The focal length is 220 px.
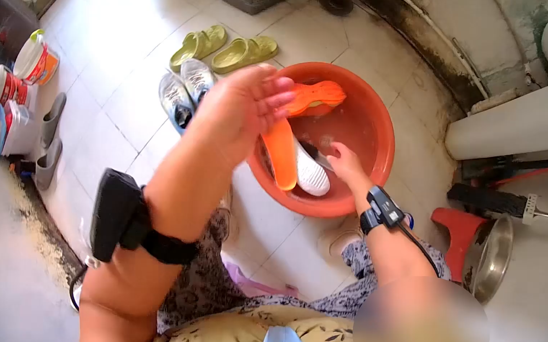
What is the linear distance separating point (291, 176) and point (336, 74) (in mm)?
357

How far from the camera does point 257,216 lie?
74.1 cm

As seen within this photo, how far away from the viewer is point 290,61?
31.80 inches

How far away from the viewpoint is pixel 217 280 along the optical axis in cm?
31.7

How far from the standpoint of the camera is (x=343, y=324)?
201 mm

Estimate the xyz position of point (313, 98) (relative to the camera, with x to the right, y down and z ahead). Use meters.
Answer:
(0.120, -0.221, 0.646)

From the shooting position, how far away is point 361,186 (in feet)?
1.316

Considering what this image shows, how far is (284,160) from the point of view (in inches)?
24.85

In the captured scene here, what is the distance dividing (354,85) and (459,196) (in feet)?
2.735

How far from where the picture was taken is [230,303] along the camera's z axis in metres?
0.330

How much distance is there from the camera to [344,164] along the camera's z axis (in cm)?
45.2

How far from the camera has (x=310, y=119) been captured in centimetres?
68.9

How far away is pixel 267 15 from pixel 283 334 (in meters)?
1.041

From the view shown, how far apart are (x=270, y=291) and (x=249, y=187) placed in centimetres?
36.2

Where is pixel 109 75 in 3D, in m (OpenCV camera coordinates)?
(-0.724, -0.420, 0.706)

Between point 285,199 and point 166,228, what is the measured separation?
44.3 cm

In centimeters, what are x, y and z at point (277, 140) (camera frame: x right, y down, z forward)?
(1.0, -8.7, 62.9)

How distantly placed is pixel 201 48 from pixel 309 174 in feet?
1.977
